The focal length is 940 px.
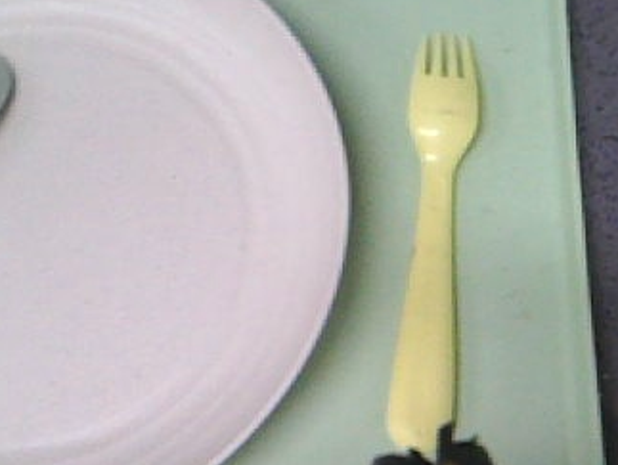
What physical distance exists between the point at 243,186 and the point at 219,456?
4.09 inches

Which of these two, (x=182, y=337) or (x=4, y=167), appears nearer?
(x=182, y=337)

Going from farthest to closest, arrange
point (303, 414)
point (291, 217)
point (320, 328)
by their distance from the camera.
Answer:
point (291, 217)
point (303, 414)
point (320, 328)

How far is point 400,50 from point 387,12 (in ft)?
0.057

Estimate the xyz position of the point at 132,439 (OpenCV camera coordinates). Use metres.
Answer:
(-0.057, 0.068, 0.315)

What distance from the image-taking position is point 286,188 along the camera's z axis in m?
0.342

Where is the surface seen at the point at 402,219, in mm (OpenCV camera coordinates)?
(33, -5, 336)

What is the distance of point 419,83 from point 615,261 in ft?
0.316

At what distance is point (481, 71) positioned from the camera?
35.4cm

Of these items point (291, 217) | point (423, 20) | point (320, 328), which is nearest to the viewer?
point (320, 328)

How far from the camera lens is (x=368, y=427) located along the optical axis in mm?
310

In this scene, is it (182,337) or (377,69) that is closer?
(182,337)

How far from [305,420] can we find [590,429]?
9.3 cm

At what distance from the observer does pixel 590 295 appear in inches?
12.67

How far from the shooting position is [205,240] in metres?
0.339

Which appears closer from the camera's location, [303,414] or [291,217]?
[303,414]

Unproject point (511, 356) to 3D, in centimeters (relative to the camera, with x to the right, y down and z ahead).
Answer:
(6.9, 4.2, 31.4)

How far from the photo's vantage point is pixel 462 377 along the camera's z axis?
1.027ft

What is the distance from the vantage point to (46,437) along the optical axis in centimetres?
31.9

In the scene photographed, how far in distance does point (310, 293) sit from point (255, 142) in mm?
69

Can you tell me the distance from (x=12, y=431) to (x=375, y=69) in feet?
0.589

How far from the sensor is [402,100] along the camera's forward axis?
0.353m

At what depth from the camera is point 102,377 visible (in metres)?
0.324
